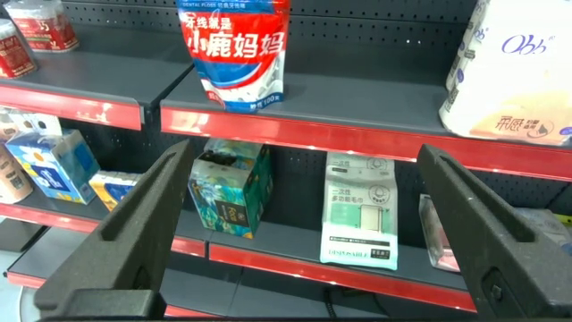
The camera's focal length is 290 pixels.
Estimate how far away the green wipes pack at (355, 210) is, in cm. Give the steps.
Real span ≈ 16.1 cm
Edge pixels: (324, 208), (396, 213)
Apparent span = √((396 − 324)² + (213 − 208)²) = 72 px
Depth = focal length × real span / apparent span = 290 × 16.1 / 72 = 64.8 cm
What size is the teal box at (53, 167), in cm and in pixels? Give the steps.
Real span ≈ 15.2 cm
Edge pixels: (36, 182), (84, 142)
Apparent span = √((84 − 36)² + (182 − 142)²) = 62 px
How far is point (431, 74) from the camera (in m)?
0.507
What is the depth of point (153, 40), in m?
0.599
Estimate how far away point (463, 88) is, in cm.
35.7
